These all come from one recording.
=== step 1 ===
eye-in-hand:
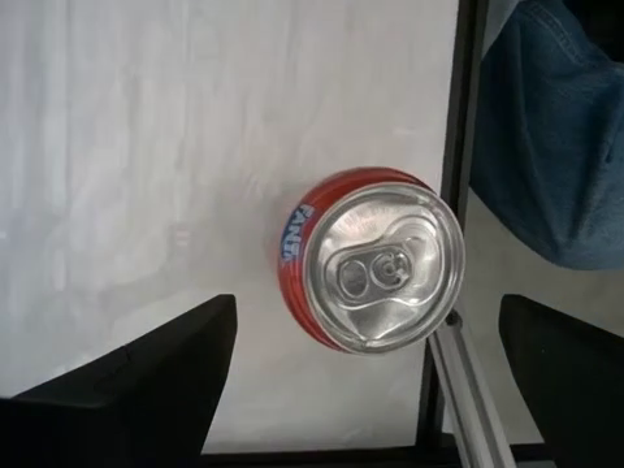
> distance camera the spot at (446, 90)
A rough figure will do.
The image puts the spot at (446, 90) at a depth of 26 centimeters.
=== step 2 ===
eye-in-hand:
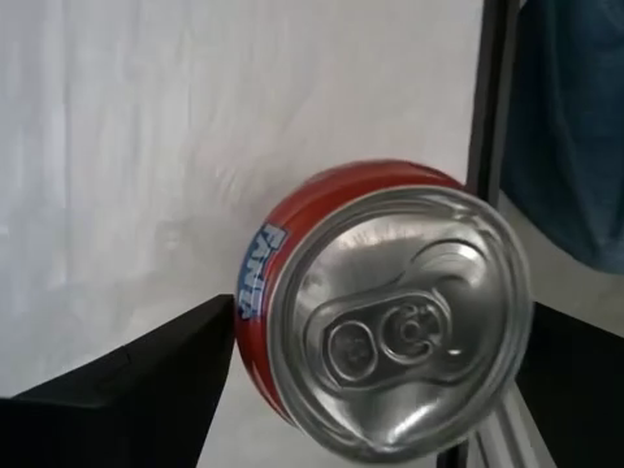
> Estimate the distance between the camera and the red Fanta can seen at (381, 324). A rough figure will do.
Measured from the camera, the red Fanta can seen at (381, 324) is 8 centimeters away.
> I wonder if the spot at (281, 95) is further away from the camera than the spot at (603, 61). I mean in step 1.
No.
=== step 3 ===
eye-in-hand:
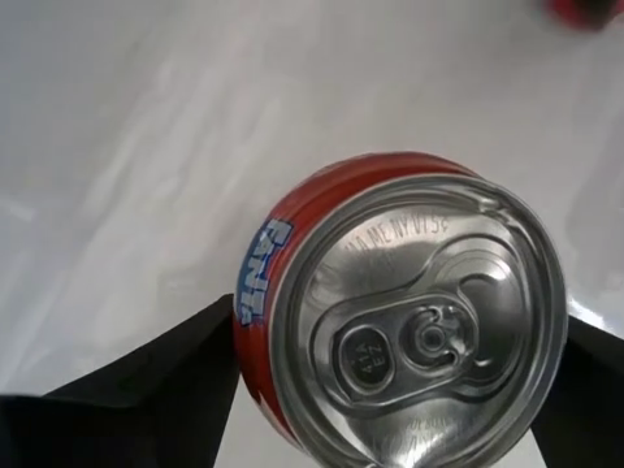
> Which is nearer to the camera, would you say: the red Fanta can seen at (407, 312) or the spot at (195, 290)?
Of the spot at (195, 290) and the red Fanta can seen at (407, 312), the one nearer the lens is the red Fanta can seen at (407, 312).
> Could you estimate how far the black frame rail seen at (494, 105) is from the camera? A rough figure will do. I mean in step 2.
The black frame rail seen at (494, 105) is at a depth of 20 centimeters.
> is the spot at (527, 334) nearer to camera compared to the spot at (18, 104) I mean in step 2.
Yes.
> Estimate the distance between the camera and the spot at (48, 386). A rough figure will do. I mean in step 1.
Along the camera's viewing axis, the spot at (48, 386) is 6 centimeters out.
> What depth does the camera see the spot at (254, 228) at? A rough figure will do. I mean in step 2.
The range from the camera to the spot at (254, 228) is 20 centimeters.
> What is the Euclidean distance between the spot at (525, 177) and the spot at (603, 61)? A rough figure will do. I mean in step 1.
Going straight from the spot at (525, 177) to the spot at (603, 61) covers 11 centimeters.
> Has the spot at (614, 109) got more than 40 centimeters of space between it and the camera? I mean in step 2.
No.
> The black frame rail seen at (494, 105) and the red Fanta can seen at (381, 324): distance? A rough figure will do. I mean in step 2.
The segment joining the black frame rail seen at (494, 105) and the red Fanta can seen at (381, 324) has a length of 17 centimeters.
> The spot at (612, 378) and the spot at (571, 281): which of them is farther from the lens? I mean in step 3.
Depth comparison of the spot at (612, 378) and the spot at (571, 281): the farther is the spot at (571, 281).
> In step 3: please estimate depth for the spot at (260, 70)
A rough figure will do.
The depth of the spot at (260, 70) is 20 centimeters.
